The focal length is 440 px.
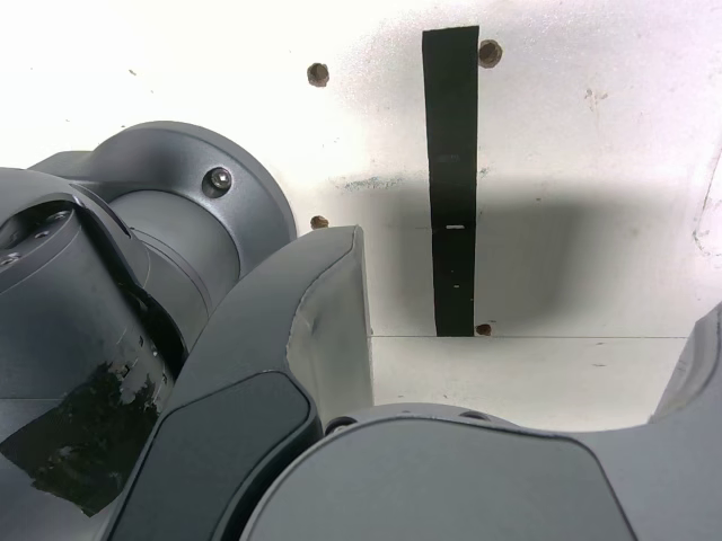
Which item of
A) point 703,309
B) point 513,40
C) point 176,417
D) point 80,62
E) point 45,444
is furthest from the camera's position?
point 703,309

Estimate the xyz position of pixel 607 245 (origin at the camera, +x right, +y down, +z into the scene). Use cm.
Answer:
(11.3, -1.2, 19.7)

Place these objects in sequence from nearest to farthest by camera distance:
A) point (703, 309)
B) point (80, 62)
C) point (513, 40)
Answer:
1. point (513, 40)
2. point (80, 62)
3. point (703, 309)

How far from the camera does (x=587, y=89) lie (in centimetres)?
16.2

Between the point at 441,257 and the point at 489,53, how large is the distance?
9.0cm

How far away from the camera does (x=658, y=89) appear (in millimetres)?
159

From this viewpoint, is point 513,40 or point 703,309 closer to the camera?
point 513,40

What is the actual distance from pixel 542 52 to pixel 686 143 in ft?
0.224

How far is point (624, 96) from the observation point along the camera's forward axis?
161 millimetres

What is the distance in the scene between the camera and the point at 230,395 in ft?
0.236

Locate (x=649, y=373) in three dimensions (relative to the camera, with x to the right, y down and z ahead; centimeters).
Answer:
(16.0, 5.6, 23.9)

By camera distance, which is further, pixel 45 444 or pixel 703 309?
pixel 703 309

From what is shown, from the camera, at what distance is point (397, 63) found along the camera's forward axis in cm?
16.5

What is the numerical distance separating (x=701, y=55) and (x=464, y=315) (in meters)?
0.141

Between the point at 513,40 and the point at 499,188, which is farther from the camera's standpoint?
the point at 499,188

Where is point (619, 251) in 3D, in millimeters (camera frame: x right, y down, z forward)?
(119, -9, 198)

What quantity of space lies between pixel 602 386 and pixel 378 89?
205 millimetres

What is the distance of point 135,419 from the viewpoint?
139 mm

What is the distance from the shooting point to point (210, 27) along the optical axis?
0.541ft

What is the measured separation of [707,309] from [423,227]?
143 millimetres

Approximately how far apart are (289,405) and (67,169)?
18.3cm

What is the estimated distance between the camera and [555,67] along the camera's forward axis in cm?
15.9

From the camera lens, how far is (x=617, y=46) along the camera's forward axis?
15.3 centimetres
